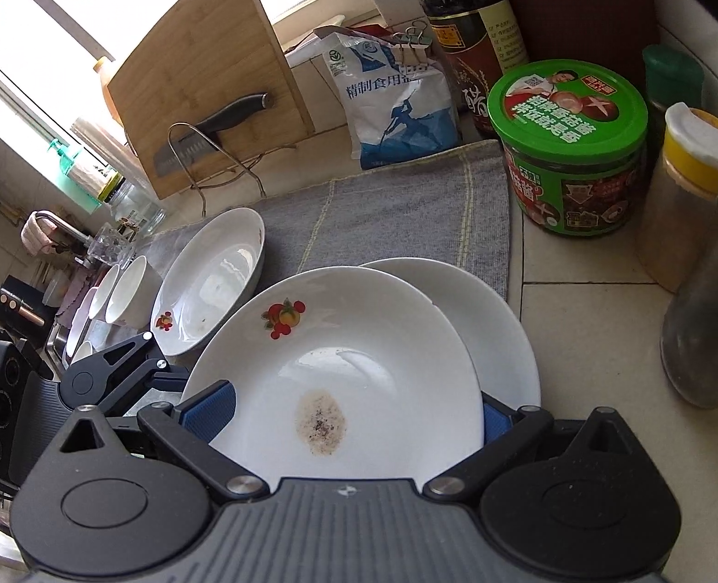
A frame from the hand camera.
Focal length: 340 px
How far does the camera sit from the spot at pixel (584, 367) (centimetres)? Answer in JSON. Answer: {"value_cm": 15.2}
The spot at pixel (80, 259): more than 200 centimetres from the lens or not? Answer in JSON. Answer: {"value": false}
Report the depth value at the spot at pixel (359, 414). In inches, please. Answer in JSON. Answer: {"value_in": 5.9}
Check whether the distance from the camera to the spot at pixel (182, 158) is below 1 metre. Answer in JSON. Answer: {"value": true}
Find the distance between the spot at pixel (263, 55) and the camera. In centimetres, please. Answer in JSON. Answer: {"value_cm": 28.8}
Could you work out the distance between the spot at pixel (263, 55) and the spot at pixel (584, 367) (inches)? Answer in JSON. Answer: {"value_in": 15.2}
